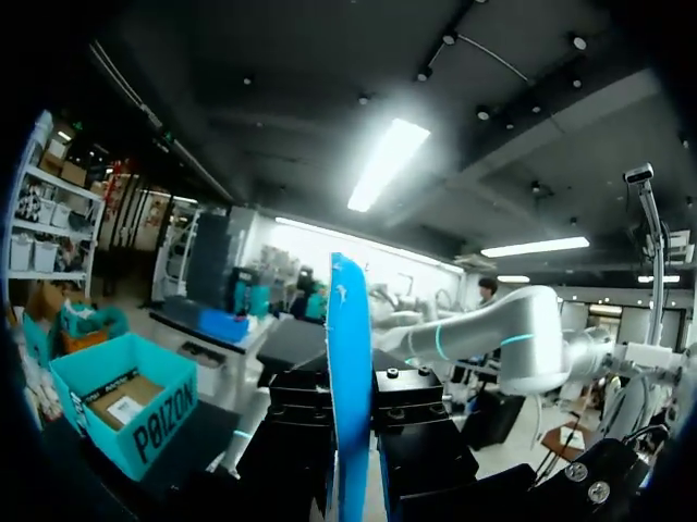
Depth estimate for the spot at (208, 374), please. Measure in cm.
140.0cm.
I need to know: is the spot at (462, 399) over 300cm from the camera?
No.
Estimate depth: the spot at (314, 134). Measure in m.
2.599m.
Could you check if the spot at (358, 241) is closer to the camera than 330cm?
No.
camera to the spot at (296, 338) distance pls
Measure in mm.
1769mm.
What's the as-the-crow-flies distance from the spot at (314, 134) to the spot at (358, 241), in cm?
294.2cm.
